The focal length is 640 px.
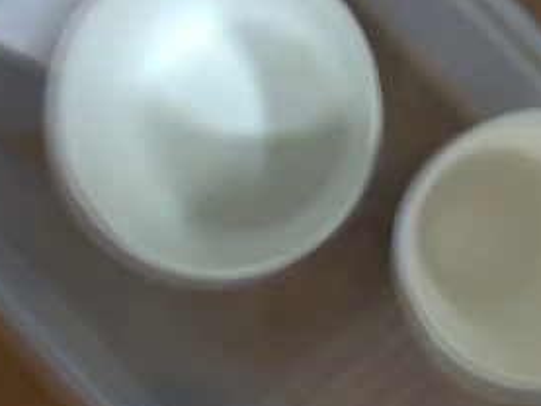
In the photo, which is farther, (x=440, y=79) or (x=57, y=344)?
(x=440, y=79)

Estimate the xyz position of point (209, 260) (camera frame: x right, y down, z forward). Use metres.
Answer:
(-0.022, 0.022, 0.247)

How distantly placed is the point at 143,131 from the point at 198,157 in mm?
26

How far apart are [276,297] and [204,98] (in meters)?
0.101

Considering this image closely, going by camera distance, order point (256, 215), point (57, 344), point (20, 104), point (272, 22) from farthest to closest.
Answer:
point (20, 104) > point (256, 215) > point (272, 22) > point (57, 344)

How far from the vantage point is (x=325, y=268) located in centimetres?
30.2

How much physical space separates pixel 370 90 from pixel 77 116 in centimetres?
10.9

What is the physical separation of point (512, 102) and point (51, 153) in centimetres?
22.2

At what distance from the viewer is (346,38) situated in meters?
0.232

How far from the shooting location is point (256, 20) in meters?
0.248

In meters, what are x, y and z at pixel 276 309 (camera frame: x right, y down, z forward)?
(0.004, 0.052, 0.307)

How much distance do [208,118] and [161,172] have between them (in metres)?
0.030

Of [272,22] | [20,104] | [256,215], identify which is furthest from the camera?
[20,104]

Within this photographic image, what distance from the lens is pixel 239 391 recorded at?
311mm

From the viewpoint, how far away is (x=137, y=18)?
9.64 inches

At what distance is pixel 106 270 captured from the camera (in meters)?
0.325

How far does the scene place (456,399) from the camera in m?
0.289

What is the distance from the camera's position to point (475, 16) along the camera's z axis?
28.9cm

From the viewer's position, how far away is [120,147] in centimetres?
25.3

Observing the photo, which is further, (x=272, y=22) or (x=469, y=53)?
(x=469, y=53)

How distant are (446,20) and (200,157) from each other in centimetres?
12.9

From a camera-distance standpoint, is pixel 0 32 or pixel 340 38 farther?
pixel 0 32

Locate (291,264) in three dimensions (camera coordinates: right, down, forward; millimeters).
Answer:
(11, 30, 305)
